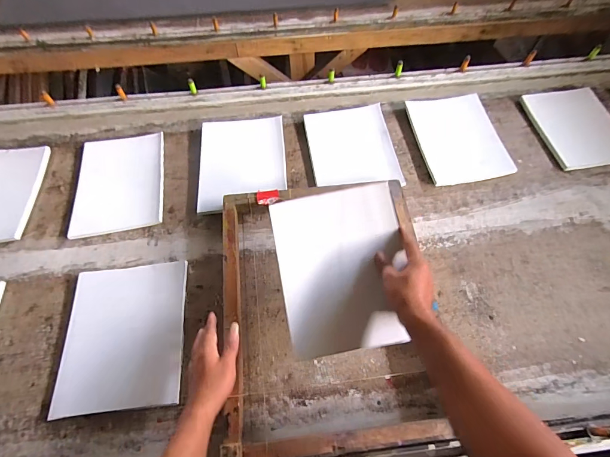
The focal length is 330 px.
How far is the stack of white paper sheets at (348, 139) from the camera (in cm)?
86.0
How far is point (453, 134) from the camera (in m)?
0.874
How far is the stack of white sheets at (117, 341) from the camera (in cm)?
66.2
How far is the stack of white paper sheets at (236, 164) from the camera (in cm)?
84.9
